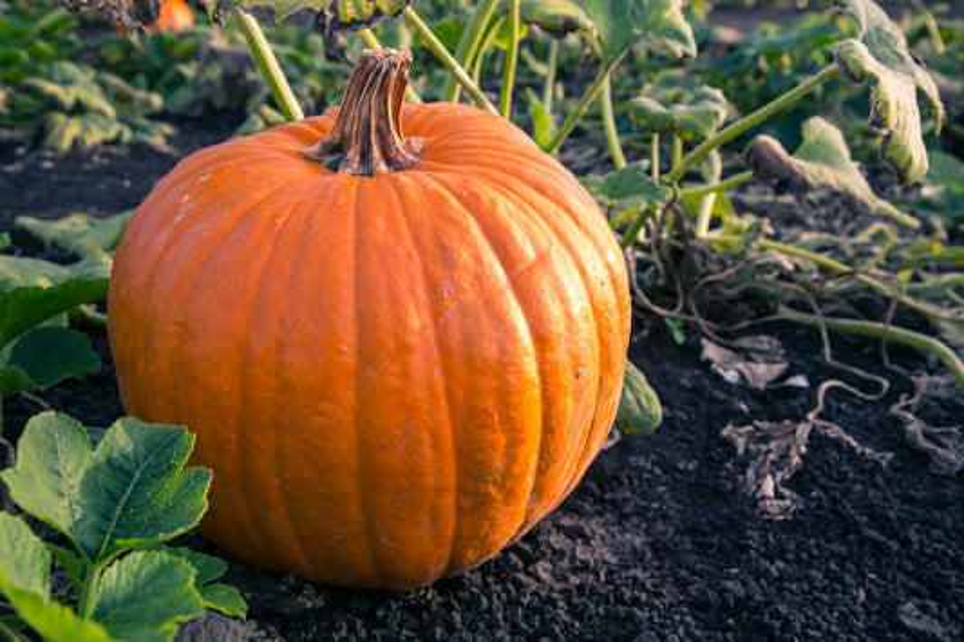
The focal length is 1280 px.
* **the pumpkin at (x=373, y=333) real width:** 12.8 inches.
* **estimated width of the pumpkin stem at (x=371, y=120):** 2.3 inches.
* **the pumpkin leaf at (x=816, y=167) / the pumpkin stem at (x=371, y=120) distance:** 15.5 inches.
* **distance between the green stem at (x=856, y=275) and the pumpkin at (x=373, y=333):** 25.5 inches.
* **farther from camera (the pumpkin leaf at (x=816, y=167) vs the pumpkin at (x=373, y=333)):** The pumpkin leaf.
